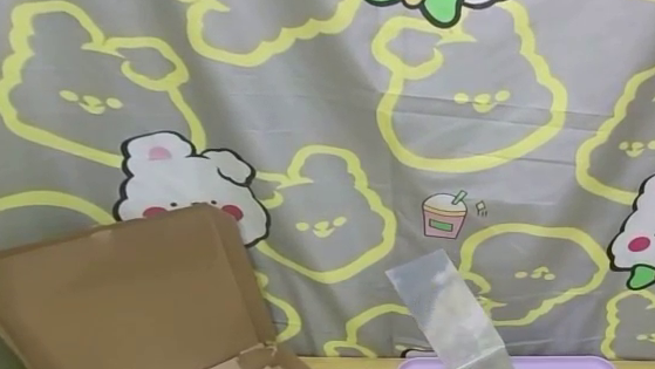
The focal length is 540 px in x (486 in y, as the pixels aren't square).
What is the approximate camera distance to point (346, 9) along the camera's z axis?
1.897ft

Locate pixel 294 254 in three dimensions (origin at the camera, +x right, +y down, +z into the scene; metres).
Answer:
(-0.040, 0.098, 0.717)

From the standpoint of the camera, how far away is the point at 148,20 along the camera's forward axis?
64.4cm

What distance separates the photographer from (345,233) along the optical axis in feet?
2.297

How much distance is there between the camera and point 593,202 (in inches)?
23.82

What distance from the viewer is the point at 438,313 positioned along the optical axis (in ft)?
1.769

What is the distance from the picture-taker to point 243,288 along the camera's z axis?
77.1cm

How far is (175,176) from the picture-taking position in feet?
2.400

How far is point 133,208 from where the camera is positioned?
0.749 m

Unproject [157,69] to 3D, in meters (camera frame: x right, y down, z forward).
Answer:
(-0.165, -0.125, 0.673)

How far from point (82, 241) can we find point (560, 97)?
545mm

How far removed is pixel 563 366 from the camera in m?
0.677

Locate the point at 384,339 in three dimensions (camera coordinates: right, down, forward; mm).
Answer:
(72, 236, 743)
